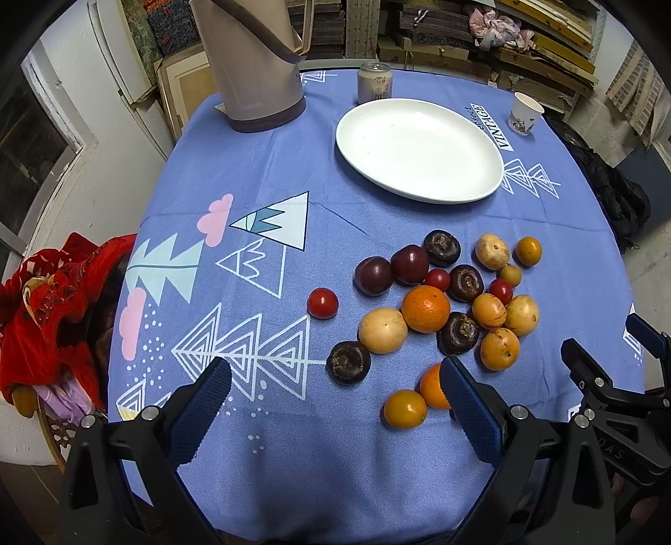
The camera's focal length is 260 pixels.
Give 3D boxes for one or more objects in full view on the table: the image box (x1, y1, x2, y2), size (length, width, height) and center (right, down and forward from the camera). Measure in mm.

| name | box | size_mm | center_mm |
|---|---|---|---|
| orange fruit | [401, 285, 450, 333] | [45, 41, 38] | [85, 38, 237] |
| pale yellow fruit | [359, 307, 408, 354] | [43, 41, 29] | [44, 56, 236] |
| red cherry tomato | [307, 288, 339, 319] | [28, 27, 23] | [-12, 33, 254] |
| orange fruit | [516, 236, 542, 266] | [34, 33, 30] | [242, -27, 261] |
| pale yellow fruit | [475, 234, 510, 270] | [42, 38, 26] | [181, -24, 266] |

